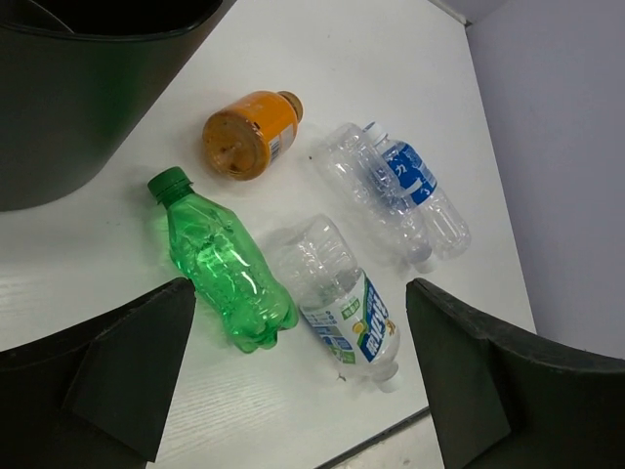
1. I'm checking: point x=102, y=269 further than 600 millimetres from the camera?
nope
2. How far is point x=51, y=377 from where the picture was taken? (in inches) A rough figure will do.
3 inches or so.
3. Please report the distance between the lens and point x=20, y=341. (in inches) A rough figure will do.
Roughly 9 inches.
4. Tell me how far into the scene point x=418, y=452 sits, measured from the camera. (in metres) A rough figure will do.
0.45 metres, roughly.
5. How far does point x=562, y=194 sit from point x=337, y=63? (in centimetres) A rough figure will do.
Around 54 centimetres, point to point.
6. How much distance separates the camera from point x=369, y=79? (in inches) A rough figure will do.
22 inches.
